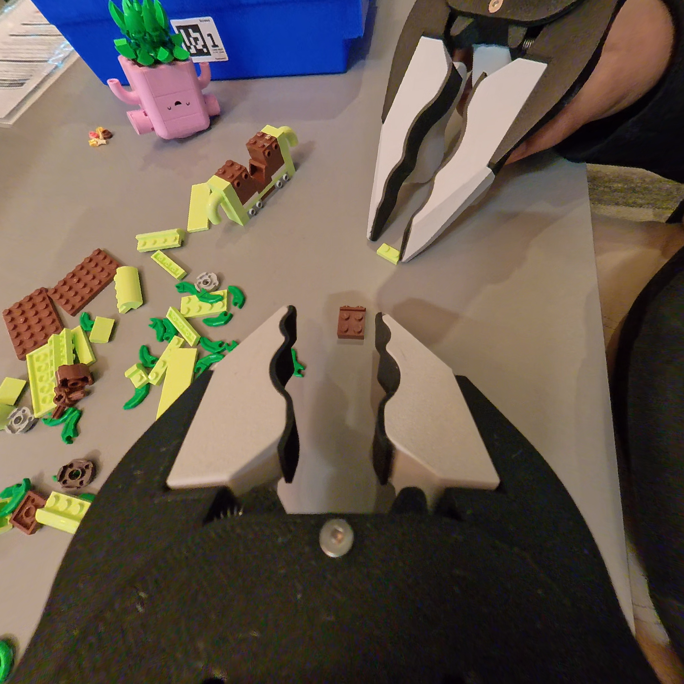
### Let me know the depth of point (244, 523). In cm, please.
Around 5.2 centimeters.

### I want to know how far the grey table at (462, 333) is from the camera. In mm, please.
Around 168 millimeters.

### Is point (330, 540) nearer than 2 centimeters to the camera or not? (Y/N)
N

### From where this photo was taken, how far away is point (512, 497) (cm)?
Close to 6.0 centimeters.

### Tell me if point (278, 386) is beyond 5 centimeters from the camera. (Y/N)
Y

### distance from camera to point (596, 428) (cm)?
It's 14.2 centimeters away.

